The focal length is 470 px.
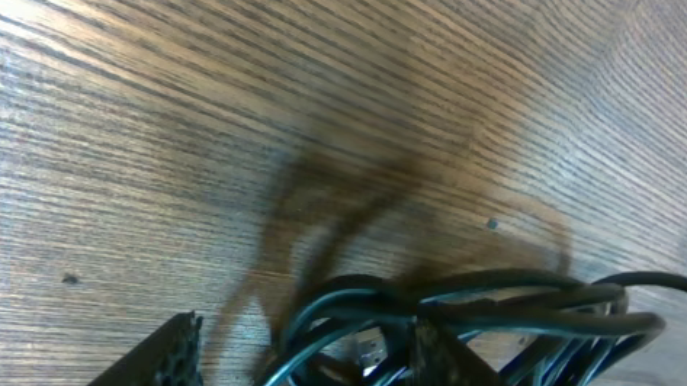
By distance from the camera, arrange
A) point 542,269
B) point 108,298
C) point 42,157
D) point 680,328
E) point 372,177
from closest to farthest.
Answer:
1. point 42,157
2. point 108,298
3. point 372,177
4. point 542,269
5. point 680,328

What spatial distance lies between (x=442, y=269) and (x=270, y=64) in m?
0.10

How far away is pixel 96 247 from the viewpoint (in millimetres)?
107

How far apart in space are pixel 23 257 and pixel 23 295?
0.033 ft

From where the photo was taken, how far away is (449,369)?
0.08 metres

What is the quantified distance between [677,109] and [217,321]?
7.54 inches

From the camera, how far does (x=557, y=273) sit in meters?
0.20

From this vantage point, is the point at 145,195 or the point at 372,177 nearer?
the point at 145,195

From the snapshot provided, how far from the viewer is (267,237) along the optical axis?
0.420ft

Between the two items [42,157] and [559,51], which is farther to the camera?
[559,51]

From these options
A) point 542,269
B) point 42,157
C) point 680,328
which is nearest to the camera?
point 42,157

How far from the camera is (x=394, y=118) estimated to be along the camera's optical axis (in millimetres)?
131

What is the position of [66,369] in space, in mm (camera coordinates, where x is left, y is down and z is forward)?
(71, 45, 116)

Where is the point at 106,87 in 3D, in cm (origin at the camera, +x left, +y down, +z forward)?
(4.9, -2.2, 9.4)

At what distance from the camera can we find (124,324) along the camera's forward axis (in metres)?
0.12

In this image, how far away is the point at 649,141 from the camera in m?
0.19

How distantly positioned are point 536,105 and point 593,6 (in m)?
0.03

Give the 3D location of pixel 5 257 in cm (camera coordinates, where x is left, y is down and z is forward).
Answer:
(7.4, 1.4, 9.8)

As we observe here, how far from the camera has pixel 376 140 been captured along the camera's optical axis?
13.1 centimetres

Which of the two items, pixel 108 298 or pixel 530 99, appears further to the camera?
pixel 530 99

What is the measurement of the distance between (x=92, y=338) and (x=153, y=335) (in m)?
0.05

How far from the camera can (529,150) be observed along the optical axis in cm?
16.2

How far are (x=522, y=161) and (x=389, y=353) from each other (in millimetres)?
79
